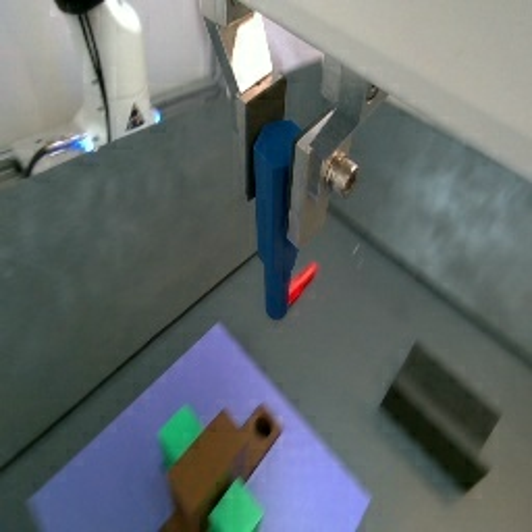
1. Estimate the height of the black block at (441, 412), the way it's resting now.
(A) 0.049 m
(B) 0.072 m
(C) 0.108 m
A
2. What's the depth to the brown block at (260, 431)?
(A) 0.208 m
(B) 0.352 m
B
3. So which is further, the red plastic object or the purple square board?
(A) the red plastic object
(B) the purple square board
A
